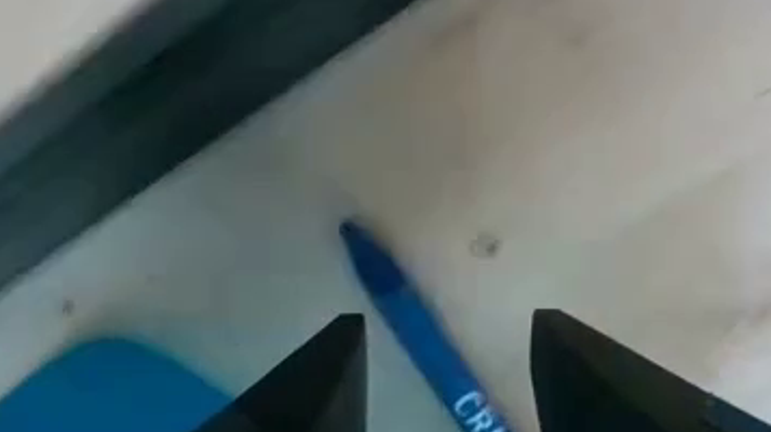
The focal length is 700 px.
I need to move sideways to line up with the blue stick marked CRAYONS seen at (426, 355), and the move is 0.002 m left.
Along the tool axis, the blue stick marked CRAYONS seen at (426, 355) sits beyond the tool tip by 0.009 m.
